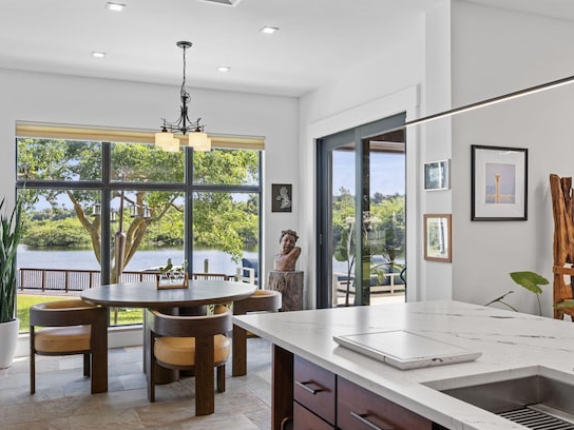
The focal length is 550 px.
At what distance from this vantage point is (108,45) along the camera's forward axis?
14.2ft

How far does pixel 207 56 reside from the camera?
461 cm

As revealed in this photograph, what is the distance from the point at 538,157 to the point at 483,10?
1.06 meters

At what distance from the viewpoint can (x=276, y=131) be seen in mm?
6052

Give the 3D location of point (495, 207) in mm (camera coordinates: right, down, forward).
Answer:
(1369, -52, 3662)

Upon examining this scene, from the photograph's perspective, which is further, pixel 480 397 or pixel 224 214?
pixel 224 214

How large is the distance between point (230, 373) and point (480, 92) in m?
2.80

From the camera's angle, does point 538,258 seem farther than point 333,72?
No

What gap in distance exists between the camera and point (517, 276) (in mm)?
3449

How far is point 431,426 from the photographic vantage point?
1.34 meters

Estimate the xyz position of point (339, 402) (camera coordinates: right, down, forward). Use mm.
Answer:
(163, 586, 1730)

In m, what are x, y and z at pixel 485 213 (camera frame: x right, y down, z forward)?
(1.29, -0.01, 3.63)

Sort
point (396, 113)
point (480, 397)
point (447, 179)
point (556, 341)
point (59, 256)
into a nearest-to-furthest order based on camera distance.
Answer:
1. point (480, 397)
2. point (556, 341)
3. point (447, 179)
4. point (396, 113)
5. point (59, 256)

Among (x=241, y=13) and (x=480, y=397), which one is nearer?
(x=480, y=397)

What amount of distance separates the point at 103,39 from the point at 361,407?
358 cm

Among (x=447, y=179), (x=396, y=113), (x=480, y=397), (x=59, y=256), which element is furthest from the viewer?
(x=59, y=256)

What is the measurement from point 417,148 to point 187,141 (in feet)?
7.77

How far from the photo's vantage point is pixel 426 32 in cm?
379

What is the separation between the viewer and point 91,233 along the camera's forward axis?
539 centimetres

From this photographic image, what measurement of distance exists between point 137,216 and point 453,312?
383cm

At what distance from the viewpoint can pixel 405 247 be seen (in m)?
4.28

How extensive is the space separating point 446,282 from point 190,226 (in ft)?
9.84

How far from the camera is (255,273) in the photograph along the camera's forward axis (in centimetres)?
609
